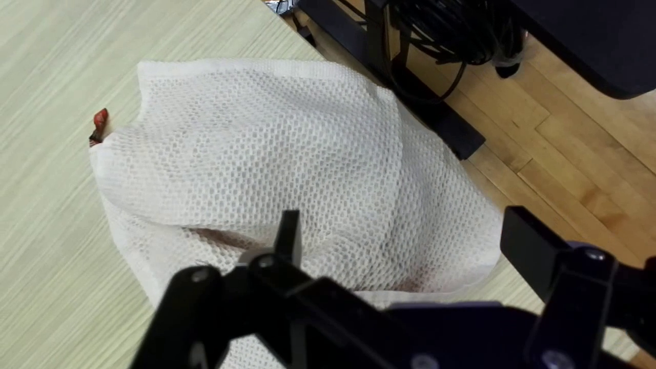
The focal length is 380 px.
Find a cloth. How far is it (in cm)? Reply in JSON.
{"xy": [267, 154], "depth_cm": 27.2}
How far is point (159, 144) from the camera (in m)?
0.290
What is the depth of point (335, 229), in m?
0.278
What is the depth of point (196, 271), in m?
0.108
